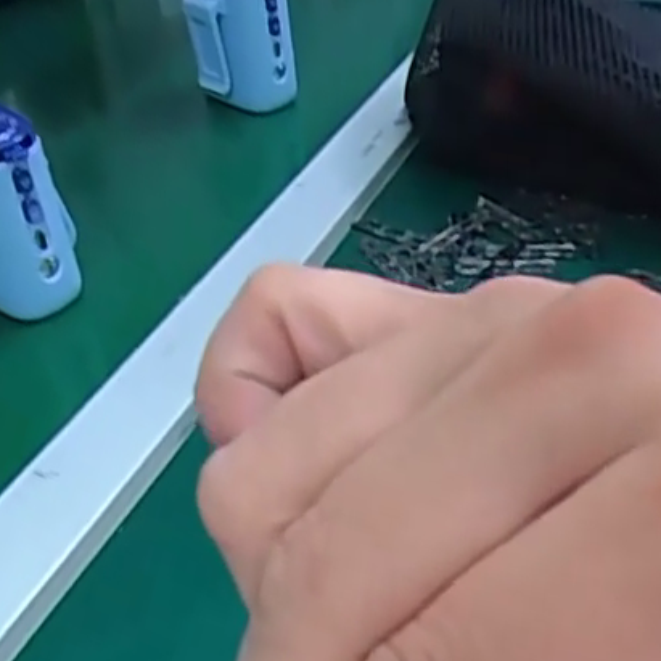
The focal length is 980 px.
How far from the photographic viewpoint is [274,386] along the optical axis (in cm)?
15.1

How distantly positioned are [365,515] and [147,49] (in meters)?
0.974

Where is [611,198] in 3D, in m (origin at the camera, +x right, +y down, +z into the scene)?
(0.129, -0.060, 0.450)

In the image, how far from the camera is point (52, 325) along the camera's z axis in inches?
17.52

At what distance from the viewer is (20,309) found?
43.2 centimetres

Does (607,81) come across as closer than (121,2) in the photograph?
Yes

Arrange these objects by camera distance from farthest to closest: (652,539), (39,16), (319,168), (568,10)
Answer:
(39,16) > (319,168) > (568,10) > (652,539)

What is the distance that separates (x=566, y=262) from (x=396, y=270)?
76 millimetres

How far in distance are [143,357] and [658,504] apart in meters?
0.322

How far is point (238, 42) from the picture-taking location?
1.909 ft

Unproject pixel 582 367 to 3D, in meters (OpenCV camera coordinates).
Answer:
(0.028, 0.004, 0.109)

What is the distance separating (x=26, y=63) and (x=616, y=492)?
2.896 feet

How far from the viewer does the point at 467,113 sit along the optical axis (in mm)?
472

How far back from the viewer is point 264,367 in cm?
15.0

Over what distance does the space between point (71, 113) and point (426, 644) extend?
90.1 cm

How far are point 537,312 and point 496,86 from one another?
13.81 inches

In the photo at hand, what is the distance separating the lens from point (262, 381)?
0.492 feet

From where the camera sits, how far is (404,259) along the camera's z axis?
1.454ft

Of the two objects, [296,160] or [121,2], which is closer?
[296,160]

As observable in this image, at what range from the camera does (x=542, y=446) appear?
10.8 centimetres

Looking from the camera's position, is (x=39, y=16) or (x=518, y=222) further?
(x=39, y=16)

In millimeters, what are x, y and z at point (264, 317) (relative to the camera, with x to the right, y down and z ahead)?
(-10, -2, 150)

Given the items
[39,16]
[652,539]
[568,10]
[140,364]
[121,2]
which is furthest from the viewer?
[121,2]
